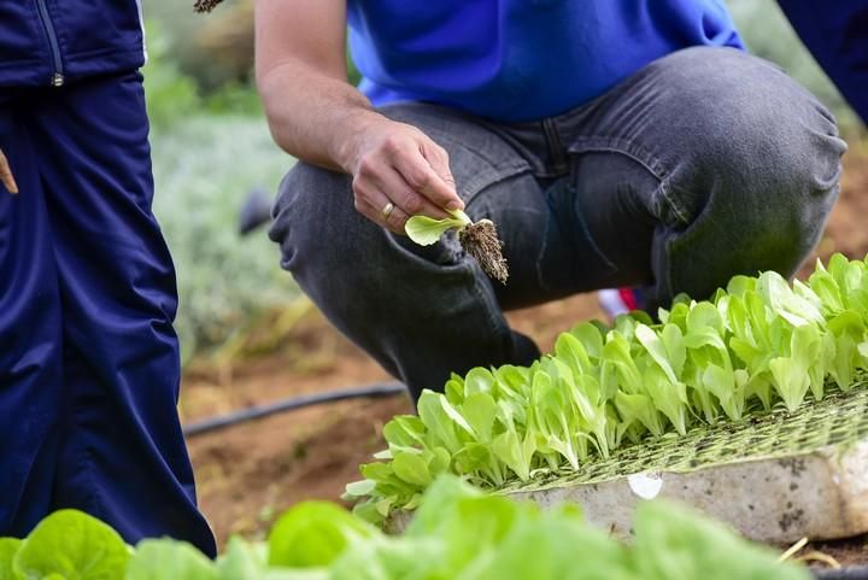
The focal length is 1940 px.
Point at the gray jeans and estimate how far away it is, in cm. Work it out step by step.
Pixel: (578, 211)
Edge pixels: (303, 288), (833, 134)
Span in pixels = sqrt((833 - 303)**2 + (288 - 134)**2) = 552 px
Physical span ~ 62.0 cm
Distance from the camera = focal length * physical span / span in pixels = 1940 * 62.0 / 552 = 217.9 cm
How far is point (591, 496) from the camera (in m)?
1.79
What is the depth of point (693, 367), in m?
1.89
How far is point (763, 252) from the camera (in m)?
2.14
